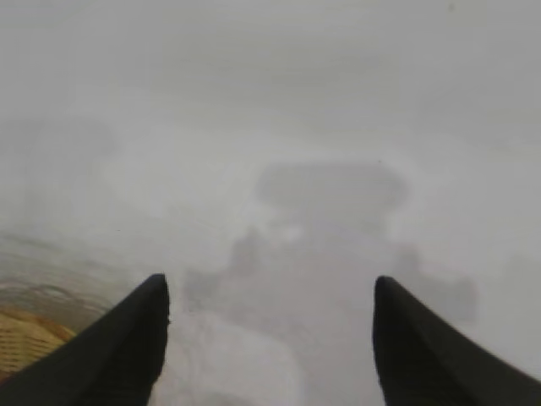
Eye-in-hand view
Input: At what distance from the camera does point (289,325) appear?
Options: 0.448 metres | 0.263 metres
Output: 0.263 metres
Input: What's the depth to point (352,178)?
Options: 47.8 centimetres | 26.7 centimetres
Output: 26.7 centimetres
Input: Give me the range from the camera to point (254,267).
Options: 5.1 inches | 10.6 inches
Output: 10.6 inches
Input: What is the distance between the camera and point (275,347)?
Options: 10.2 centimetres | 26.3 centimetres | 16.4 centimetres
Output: 26.3 centimetres
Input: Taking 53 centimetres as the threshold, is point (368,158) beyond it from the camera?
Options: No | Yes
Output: No
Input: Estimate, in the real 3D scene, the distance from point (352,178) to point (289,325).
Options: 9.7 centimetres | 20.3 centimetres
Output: 9.7 centimetres
